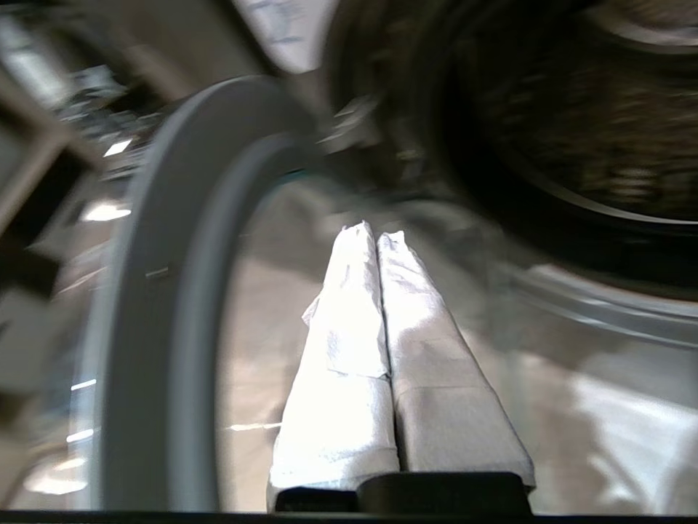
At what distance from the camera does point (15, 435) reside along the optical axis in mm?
1210

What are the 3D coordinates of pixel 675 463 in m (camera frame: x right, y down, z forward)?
(0.414, 0.255, 0.609)

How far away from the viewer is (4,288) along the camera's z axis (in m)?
1.100

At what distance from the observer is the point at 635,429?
642 mm

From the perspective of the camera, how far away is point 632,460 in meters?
0.625

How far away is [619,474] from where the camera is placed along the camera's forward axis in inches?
24.41

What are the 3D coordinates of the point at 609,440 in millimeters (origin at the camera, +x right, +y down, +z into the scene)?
(350, 240, 644)

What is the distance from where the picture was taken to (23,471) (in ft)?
4.044

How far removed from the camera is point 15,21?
2.512 ft

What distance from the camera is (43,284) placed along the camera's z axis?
3.839ft

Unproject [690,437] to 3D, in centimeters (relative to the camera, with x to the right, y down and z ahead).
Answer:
(43.4, 22.3, 61.3)

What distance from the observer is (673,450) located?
61.5cm
